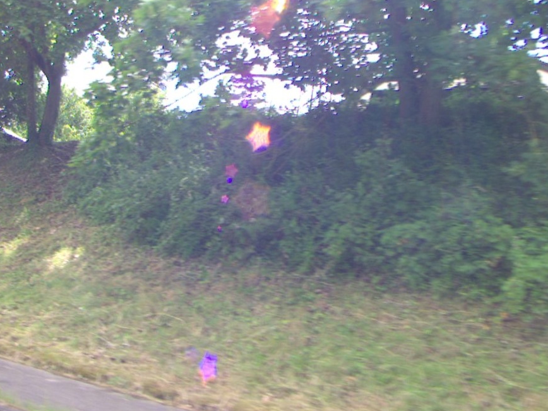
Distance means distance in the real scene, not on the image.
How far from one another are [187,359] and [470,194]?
15.3ft

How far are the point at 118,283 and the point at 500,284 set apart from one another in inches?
205

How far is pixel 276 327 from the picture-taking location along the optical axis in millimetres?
7333

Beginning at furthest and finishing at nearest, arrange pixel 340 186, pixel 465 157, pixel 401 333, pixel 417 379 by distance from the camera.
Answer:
1. pixel 465 157
2. pixel 340 186
3. pixel 401 333
4. pixel 417 379

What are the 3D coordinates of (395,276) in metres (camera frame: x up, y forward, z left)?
(-0.90, 8.32, -1.57)

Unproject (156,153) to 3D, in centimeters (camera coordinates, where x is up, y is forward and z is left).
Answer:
(105, 1299, 246)

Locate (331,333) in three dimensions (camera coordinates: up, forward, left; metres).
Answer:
(-1.42, 7.16, -0.65)

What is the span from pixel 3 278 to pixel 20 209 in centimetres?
366

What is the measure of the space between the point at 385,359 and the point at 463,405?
1.10 metres

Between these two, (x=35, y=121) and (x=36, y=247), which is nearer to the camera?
(x=36, y=247)

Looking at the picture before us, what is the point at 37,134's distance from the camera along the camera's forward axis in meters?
16.6

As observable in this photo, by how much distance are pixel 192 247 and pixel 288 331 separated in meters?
3.02

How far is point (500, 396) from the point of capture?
5.96 m

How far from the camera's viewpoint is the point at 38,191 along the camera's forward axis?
13.9 m

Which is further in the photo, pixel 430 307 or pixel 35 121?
pixel 35 121

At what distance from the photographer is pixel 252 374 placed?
6.31m

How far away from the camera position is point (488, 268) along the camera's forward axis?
7.47 meters

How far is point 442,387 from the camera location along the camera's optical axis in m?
6.07

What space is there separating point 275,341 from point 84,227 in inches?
233

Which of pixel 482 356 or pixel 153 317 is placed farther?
pixel 153 317

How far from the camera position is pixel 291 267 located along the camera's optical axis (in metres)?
8.95

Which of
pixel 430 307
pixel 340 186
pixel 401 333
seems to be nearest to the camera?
pixel 401 333

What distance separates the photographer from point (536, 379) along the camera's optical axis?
613cm
